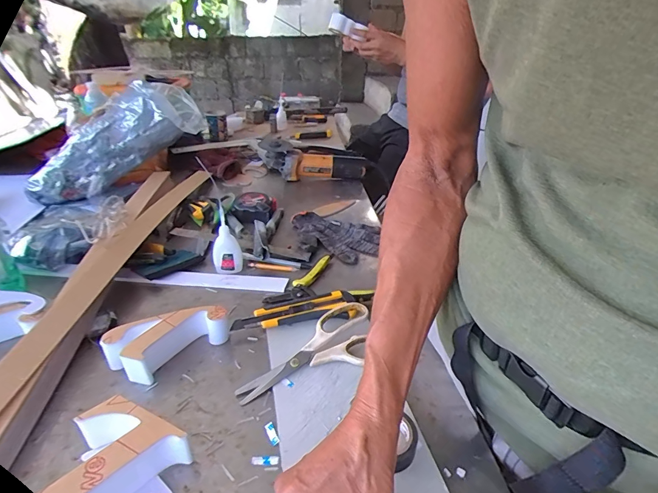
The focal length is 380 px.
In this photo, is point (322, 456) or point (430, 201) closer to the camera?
point (322, 456)

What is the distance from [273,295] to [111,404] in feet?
0.838

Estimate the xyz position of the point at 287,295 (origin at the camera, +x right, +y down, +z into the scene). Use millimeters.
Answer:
(-62, 72, 565)

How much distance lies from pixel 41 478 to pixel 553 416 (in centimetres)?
42.7

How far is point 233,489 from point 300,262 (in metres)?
0.361

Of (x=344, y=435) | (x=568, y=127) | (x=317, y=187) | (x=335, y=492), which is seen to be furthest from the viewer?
(x=317, y=187)

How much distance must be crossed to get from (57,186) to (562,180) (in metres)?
0.899

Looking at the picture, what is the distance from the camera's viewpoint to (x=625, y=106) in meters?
0.171

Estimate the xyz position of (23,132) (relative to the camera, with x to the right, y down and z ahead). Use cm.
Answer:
(-107.4, -40.0, 134.2)

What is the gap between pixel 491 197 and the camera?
1.032 ft

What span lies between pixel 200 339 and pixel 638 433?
44.0cm

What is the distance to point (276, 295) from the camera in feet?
1.866

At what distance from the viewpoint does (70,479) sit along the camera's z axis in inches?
11.74

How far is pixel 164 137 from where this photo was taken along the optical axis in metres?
0.860

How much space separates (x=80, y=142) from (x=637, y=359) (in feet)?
3.079

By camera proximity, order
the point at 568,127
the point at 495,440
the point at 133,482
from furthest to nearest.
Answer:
the point at 495,440, the point at 133,482, the point at 568,127

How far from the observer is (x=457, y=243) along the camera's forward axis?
352 millimetres

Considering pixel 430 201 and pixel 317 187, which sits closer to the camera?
pixel 430 201

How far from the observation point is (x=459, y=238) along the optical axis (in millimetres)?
352

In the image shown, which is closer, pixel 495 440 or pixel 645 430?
pixel 645 430

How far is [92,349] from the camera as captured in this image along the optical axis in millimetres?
474

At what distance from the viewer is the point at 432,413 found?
40.1 cm

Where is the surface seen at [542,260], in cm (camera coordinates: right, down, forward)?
(13.0, 0.8, 23.2)
